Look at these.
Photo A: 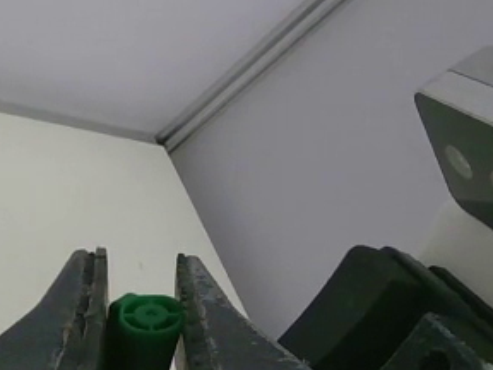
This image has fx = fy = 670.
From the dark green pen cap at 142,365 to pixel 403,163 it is 745 millimeters.
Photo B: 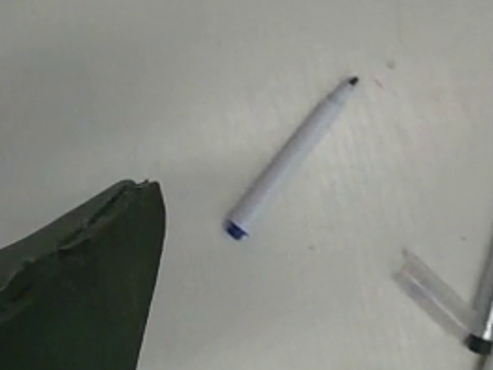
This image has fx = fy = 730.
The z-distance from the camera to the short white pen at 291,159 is 314 millimeters.
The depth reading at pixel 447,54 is 325 millimeters.
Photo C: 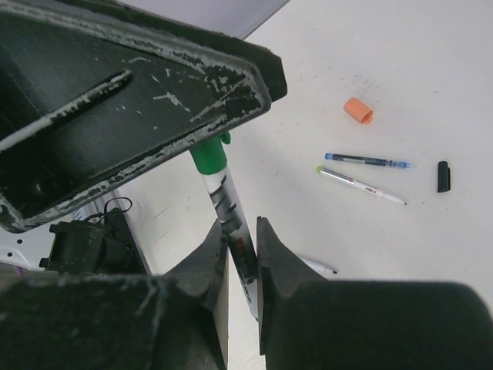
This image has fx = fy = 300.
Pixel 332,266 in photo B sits 324 millimeters from the camera.
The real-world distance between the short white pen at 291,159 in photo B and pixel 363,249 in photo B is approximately 53 millimeters.
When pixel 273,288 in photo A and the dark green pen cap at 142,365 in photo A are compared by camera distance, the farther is pixel 273,288 in photo A.
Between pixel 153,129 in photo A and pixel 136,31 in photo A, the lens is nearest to pixel 136,31 in photo A.
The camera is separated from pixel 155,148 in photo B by 312 millimeters.
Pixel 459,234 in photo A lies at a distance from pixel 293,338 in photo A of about 52 millimeters.
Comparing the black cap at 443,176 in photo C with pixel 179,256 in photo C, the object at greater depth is pixel 179,256 in photo C.
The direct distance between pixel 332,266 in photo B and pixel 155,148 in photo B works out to 92 millimeters.
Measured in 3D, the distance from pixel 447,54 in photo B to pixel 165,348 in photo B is 179 millimeters.
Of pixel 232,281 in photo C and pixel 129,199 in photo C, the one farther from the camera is pixel 129,199 in photo C.
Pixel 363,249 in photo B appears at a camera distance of 325 millimeters.
